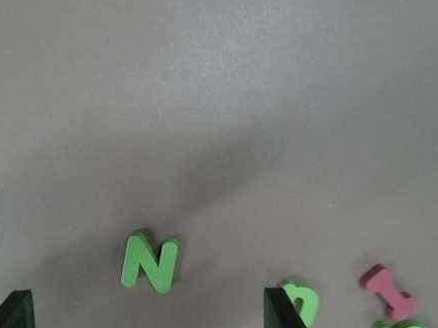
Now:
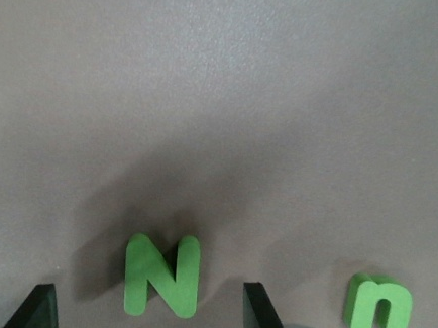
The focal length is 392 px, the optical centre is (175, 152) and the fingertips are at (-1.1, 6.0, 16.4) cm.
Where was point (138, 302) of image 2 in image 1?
[131, 278]
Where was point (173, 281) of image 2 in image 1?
[156, 266]
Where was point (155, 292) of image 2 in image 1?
[144, 273]
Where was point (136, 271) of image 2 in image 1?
[132, 257]
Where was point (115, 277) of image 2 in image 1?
[117, 259]
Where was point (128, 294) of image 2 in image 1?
[125, 271]
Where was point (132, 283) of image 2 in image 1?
[128, 264]
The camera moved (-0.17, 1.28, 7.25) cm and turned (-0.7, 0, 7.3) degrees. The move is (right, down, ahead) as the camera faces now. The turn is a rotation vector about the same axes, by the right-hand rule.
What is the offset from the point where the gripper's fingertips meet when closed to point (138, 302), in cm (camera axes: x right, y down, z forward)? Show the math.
Match in image 1: (131, 278)
Lens distortion: small
Without the rotation = (131, 278) rotated by (0.7, 0, -7.3) degrees = (147, 277)
Disparity in y = 277 − 302 = -25 px
Pixels from centre = 277 − 152 = 125 px
Depth = (focal length × move down − pixels from centre × move ahead) ÷ disparity = (392 × 1.28 − 125 × 7.25) ÷ (-25) = (501.76 − 906.25) ÷ (-25) = -404.49 ÷ (-25) = 16.2 cm
Right of the camera = (x − centre x) × depth ÷ focal length = (138 − 175) × 16.2 ÷ 392 = -1.5 cm
Down from the camera = (y − centre y) × depth ÷ focal length = (302 − 152) × 16.2 ÷ 392 = 6.2 cm
From the fingertips = (right, down, depth) − fingertips = (-1.5, 6.2, 16.2) − (-1.1, 6.0, 16.4) = (-0.4, 0.2, -0.2) cm
Between the fingers? yes
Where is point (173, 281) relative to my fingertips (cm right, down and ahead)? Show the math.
Match in image 1: (156, 266)
Lens distortion: small
Without the rotation = (156, 266) rotated by (0.7, 0, -7.3) degrees = (170, 262)
Disparity in y = 262 − 281 = -19 px
Pixels from centre = 262 − 152 = 110 px
Depth = (focal length × move down − pixels from centre × move ahead) ÷ disparity = (392 × 1.28 − 110 × 7.25) ÷ (-19) = (501.76 − 797.5) ÷ (-19) = -295.74 ÷ (-19) = 15.6 cm
Right of the camera = (x − centre x) × depth ÷ focal length = (173 − 175) × 15.6 ÷ 392 = -0.1 cm
Down from the camera = (y − centre y) × depth ÷ focal length = (281 − 152) × 15.6 ÷ 392 = 5.1 cm
From the fingertips = (right, down, depth) − fingertips = (-0.1, 5.1, 15.6) − (-1.1, 6.0, 16.4) = (1.0, -0.9, -0.8) cm
Between the fingers? yes
